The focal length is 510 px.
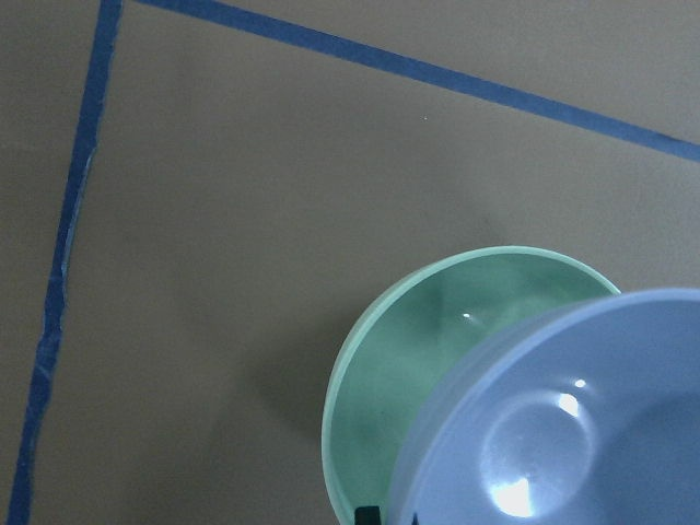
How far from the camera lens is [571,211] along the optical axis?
0.279 metres

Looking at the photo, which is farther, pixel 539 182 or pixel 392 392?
pixel 539 182

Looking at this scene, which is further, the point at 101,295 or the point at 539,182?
the point at 539,182

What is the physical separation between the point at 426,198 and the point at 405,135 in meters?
0.034

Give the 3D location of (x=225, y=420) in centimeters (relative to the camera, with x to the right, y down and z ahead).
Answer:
(-6.1, 7.6, 25.0)

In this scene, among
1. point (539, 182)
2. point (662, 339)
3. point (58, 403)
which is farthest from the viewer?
point (539, 182)

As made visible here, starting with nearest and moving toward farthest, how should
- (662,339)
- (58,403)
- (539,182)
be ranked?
(662,339)
(58,403)
(539,182)

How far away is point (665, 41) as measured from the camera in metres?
0.281

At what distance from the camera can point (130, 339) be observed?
238 mm

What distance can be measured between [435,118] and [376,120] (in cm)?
3.1

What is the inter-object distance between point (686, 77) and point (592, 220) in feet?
0.326

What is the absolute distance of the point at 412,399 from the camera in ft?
0.826

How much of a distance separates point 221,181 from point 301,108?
0.052 meters

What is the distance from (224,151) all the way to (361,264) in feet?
0.281

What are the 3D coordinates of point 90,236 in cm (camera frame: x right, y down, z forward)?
(-11.8, -1.3, 23.1)

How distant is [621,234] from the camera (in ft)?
0.940

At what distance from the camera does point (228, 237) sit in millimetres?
243

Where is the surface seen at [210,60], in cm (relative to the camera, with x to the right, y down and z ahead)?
(-6.5, -9.5, 23.6)

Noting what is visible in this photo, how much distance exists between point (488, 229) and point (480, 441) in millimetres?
114

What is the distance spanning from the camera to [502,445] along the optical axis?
0.672 feet

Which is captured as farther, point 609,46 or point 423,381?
point 609,46

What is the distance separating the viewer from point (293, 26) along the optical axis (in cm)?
24.2

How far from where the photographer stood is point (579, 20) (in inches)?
10.63
